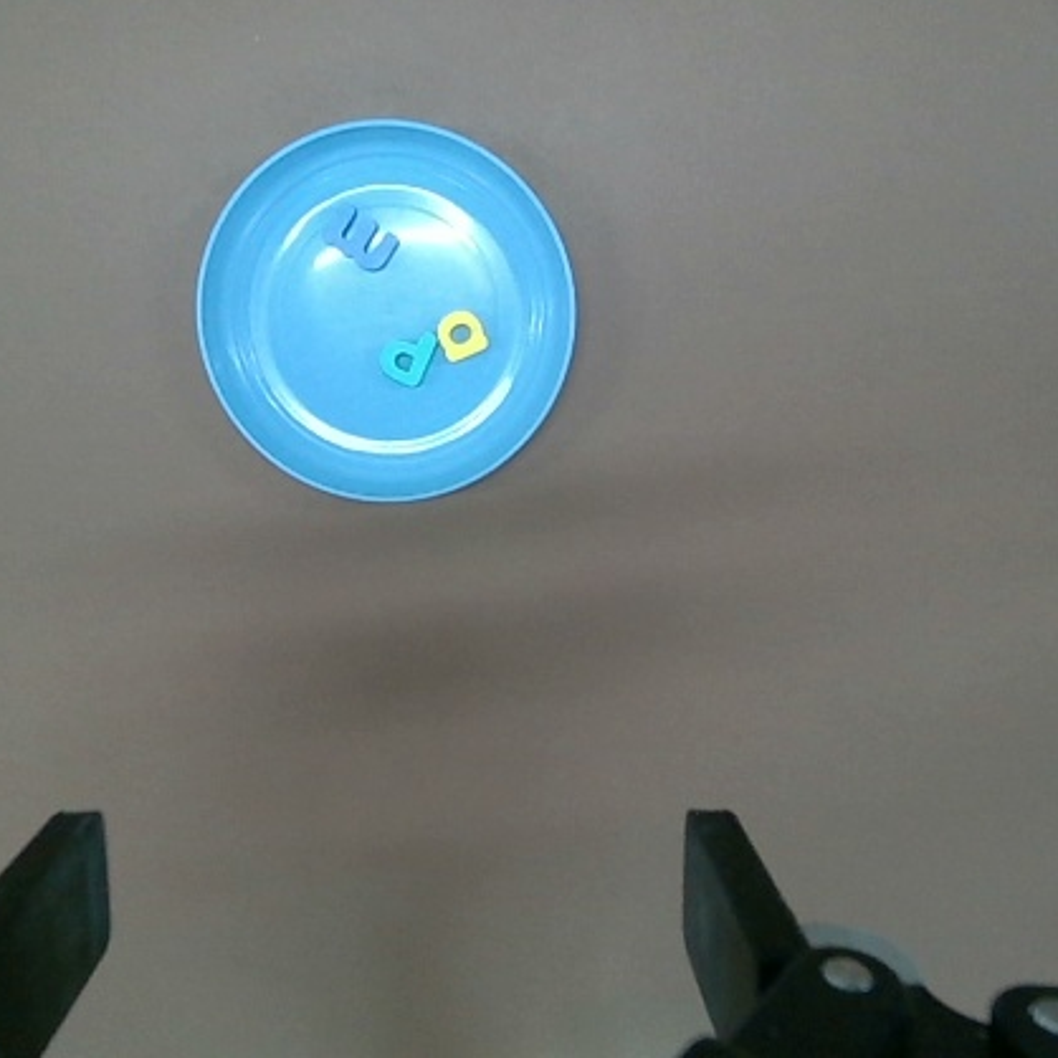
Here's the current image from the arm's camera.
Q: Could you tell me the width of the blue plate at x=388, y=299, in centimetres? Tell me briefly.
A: roughly 19.7 centimetres
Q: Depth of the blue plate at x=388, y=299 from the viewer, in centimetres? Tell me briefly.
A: Estimated at 53.1 centimetres.
